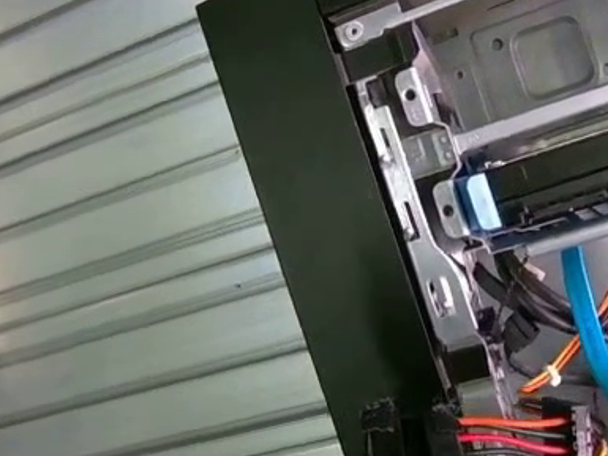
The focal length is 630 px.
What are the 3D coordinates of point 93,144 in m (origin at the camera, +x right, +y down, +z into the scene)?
(-0.129, -0.052, 0.392)

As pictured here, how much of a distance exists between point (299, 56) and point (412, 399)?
102mm

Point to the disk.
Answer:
(605,182)

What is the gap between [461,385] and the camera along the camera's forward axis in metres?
0.178

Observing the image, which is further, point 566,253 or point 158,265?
point 158,265

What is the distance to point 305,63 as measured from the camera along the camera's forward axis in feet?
0.565

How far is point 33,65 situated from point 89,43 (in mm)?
41

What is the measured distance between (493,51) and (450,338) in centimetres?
19.3

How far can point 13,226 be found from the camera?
0.417 metres

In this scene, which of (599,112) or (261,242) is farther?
(261,242)

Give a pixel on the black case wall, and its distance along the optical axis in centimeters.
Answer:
(307,194), 17.8 centimeters

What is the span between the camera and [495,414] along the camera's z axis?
0.177 metres

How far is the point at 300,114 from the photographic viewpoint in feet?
0.574

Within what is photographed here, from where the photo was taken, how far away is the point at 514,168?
0.586 ft

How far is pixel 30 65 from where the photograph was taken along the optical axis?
39.7 cm

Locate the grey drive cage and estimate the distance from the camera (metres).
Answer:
[558,67], 0.306 metres

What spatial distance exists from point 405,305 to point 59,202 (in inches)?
11.67

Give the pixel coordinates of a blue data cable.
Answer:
(597, 336)

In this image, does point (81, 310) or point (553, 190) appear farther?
point (81, 310)

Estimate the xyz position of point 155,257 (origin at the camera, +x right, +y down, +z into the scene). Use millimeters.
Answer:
(-90, 18, 391)

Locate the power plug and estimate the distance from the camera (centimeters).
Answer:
(581, 442), 16.8 centimeters

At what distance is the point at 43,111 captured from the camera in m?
0.399
